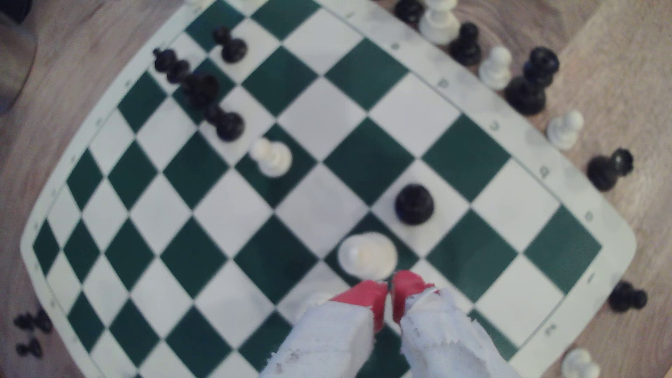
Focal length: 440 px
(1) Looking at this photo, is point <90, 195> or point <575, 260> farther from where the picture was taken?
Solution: It would be point <90, 195>.
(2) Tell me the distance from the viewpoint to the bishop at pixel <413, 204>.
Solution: Roughly 0.198 m.
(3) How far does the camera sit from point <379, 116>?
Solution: It's about 0.227 m away.
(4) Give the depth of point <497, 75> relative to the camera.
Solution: 0.215 m from the camera.
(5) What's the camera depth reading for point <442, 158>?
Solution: Somewhere near 0.219 m.
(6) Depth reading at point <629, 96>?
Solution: Roughly 0.210 m.
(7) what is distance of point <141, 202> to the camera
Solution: 0.238 m or so.
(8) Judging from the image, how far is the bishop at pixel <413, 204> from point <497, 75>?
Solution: 0.088 m
